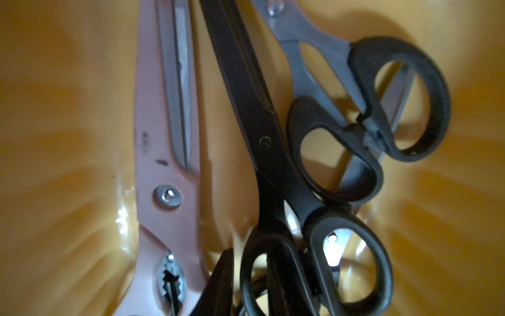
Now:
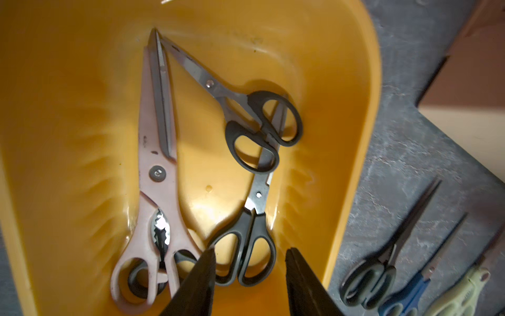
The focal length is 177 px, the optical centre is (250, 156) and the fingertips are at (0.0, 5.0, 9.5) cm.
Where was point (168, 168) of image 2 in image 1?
[185, 190]
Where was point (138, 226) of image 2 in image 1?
[138, 275]
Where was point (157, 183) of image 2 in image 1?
[166, 214]
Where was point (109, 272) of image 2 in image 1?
out of view
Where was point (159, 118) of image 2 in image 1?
[171, 99]
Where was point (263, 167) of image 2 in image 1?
[347, 192]
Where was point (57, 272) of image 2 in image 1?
out of view
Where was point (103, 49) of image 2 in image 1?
out of view
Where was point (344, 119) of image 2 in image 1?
out of view
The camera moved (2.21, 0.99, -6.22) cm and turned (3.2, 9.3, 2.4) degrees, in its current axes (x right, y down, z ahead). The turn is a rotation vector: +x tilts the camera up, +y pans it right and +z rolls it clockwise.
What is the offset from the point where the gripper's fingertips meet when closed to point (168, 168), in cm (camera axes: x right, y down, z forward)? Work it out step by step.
Same point in image 1: (185, 190)
Lens distortion: small
Without the rotation = (185, 190) rotated by (-3.2, -9.3, -2.4) degrees = (151, 207)
Disparity in y = 207 - 168 = 39 px
Pixels from centre = 207 - 156 = 51 px
Depth = (focal length × move down - pixels from centre × move ahead) / disparity = (177 × 0.99 - 51 × (-6.22)) / 39 = (175.23 - (-317.22)) / 39 = 492.45 / 39 = 12.6 cm
Right of the camera = (x - centre x) × depth / focal length = (168 - 250) × 12.6 / 177 = -5.8 cm
Down from the camera = (y - centre y) × depth / focal length = (168 - 156) × 12.6 / 177 = 0.9 cm
Offset = (right, down, depth) - fingertips = (-5.8, 0.9, 12.6) - (0.0, 5.0, 9.5) = (-5.8, -4.1, 3.1) cm
Between the fingers? no
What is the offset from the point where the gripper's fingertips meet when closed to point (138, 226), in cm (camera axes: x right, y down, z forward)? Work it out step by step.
Same point in image 1: (138, 275)
Lens distortion: small
Without the rotation = (138, 275) rotated by (-3.2, -9.3, -2.4) degrees = (93, 313)
Disparity in y = 313 - 226 = 87 px
Pixels from centre = 313 - 156 = 157 px
Depth = (focal length × move down - pixels from centre × move ahead) / disparity = (177 × 0.99 - 157 × (-6.22)) / 87 = (175.23 - (-976.54)) / 87 = 1151.77 / 87 = 13.2 cm
Right of the camera ≈ -8.4 cm
Down from the camera ≈ 4.8 cm
Offset = (right, down, depth) - fingertips = (-8.4, 4.8, 13.2) - (0.0, 5.0, 9.5) = (-8.4, -0.2, 3.7) cm
Between the fingers? no
